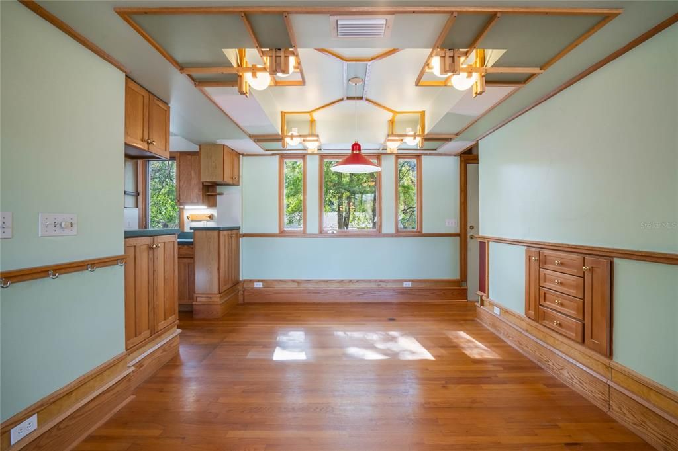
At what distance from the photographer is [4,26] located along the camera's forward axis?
4.66 feet

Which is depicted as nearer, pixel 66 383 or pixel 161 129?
pixel 66 383

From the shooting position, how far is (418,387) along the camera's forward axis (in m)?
2.28

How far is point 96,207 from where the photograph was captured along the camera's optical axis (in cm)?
195

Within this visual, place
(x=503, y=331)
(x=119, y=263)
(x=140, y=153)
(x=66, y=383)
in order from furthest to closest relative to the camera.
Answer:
(x=503, y=331) > (x=140, y=153) > (x=119, y=263) > (x=66, y=383)

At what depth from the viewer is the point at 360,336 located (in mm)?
3277

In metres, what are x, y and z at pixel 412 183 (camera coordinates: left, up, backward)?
(-1.19, 0.68, -4.91)

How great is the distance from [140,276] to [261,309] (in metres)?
2.15

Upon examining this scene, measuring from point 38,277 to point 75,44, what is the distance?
4.43 feet

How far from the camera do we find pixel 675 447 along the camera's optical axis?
1.62 metres

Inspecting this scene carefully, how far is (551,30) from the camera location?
69.3 inches

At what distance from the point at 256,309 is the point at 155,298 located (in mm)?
1876

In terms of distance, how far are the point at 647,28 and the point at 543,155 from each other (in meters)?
1.11

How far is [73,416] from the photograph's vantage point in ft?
5.67

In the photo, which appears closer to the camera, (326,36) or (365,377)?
(326,36)

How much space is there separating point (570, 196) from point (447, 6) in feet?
5.83

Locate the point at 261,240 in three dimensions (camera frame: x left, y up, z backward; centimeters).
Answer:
(125, -24, -487)

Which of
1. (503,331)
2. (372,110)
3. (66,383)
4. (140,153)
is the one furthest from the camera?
(372,110)

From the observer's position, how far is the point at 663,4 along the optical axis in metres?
1.54

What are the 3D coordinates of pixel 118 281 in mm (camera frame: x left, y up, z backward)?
(1550, -393, -2123)

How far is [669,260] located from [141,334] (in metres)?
3.53

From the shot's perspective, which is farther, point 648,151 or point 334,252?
point 334,252

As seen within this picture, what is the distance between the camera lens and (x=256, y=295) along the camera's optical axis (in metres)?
4.78
